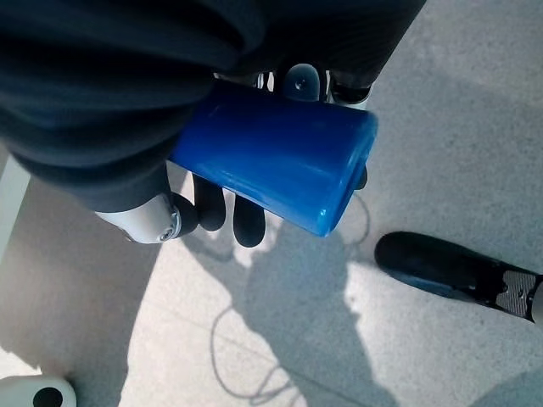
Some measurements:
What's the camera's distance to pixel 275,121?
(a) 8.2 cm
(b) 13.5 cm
a
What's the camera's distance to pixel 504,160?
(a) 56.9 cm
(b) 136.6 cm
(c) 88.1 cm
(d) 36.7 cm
d
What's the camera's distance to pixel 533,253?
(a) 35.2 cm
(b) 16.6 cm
a
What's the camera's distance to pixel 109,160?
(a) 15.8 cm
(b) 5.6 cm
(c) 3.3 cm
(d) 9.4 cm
b
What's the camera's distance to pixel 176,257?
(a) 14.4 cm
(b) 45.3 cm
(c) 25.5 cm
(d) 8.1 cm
b
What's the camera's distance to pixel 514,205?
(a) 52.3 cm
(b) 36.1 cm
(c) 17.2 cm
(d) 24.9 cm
b
